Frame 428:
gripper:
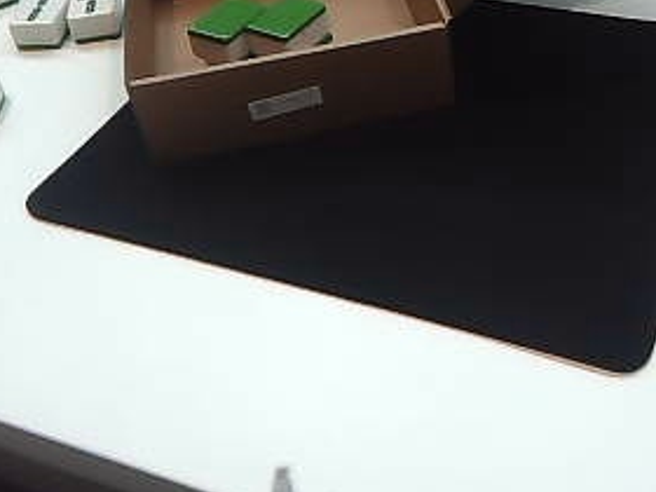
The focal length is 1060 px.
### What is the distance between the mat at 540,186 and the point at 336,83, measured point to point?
My estimate is 13.4 centimeters.

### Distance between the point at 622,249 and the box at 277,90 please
About 21.5 centimeters.

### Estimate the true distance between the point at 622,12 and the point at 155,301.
It's about 36.3 centimeters.

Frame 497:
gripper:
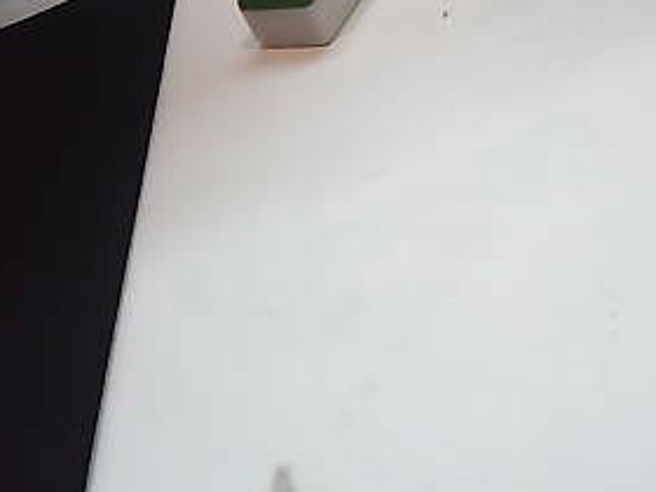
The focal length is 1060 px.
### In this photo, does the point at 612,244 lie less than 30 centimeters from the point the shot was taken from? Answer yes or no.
Yes

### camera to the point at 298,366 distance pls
27.6 centimeters or so.

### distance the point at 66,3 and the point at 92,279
roughly 19.5 centimeters

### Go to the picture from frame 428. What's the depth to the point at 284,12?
65.9 centimeters from the camera.

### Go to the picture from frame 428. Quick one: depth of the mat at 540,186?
Around 57.8 centimeters.

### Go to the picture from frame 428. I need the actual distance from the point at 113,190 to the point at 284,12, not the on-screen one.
approx 15.1 centimeters

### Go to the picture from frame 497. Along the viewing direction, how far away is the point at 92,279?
Close to 33.2 centimeters.

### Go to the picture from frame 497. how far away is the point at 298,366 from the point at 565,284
approx 7.1 centimeters

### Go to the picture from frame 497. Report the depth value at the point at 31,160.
Around 39.6 centimeters.

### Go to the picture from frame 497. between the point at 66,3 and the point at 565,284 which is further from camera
the point at 66,3

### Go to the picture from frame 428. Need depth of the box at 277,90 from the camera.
It's 61.1 centimeters away.

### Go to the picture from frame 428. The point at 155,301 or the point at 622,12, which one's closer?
The nearer one is the point at 155,301.

